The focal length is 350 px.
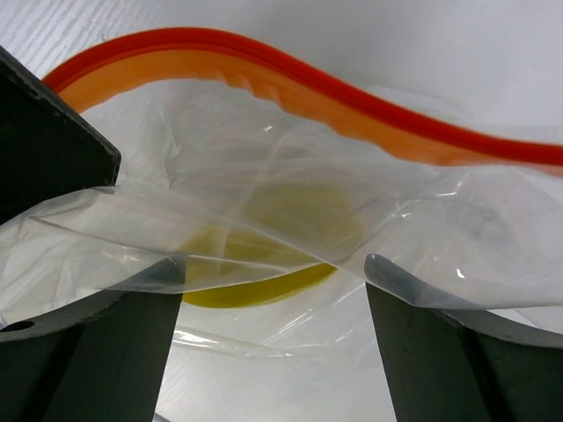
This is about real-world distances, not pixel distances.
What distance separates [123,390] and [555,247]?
24.6 centimetres

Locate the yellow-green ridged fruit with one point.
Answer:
(264, 255)

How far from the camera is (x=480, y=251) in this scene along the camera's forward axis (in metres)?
0.21

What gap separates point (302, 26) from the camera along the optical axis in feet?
0.55

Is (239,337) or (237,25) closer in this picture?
(237,25)

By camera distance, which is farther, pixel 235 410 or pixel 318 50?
pixel 235 410

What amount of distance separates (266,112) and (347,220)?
7.5 centimetres

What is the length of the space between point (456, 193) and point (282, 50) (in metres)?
0.12

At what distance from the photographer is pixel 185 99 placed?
0.17 meters

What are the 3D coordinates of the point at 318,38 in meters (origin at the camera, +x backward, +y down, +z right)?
(-0.169, -0.087, 0.018)

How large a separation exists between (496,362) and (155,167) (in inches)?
6.64

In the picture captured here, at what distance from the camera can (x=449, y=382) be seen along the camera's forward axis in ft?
0.25

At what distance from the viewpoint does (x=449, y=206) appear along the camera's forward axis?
0.20 m

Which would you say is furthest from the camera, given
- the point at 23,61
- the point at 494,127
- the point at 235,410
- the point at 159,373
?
the point at 235,410

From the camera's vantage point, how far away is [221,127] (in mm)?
179

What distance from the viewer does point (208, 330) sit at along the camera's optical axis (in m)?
0.21

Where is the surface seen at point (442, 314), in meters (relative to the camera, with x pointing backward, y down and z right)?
(-0.084, 0.025, 0.040)

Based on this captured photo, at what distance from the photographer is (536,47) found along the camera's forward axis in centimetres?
17.9
